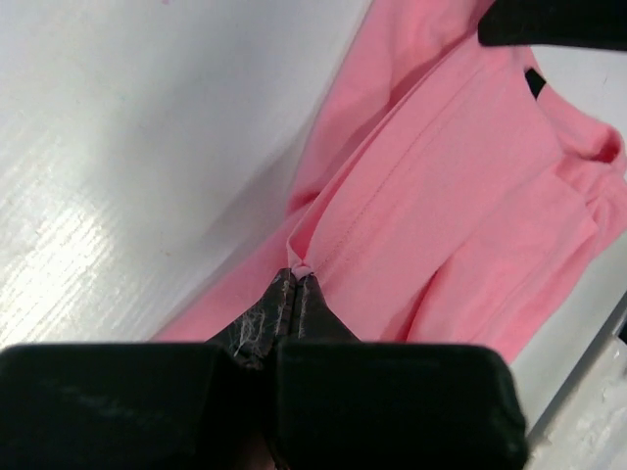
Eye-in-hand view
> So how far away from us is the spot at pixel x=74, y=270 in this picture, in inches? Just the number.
6.2
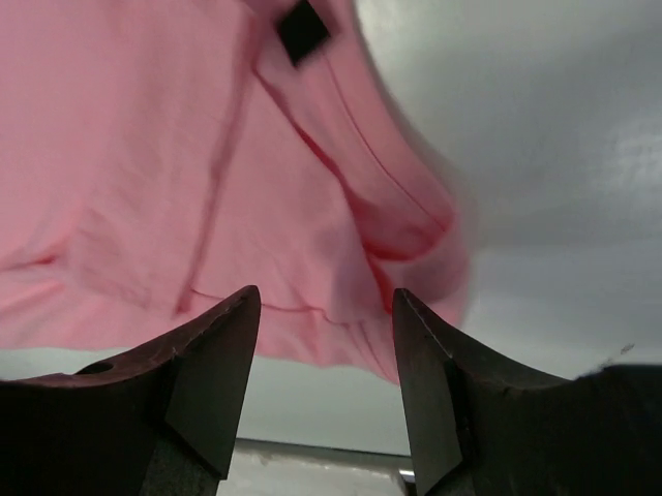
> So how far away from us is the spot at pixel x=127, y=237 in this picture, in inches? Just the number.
8.6
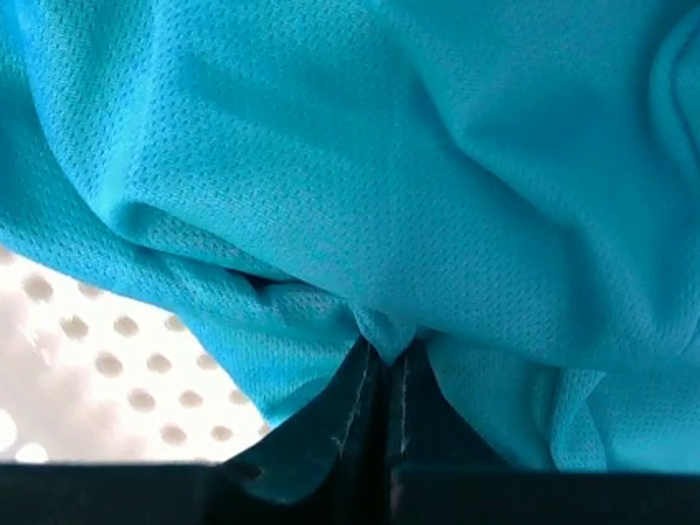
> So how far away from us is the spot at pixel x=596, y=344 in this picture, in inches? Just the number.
4.8
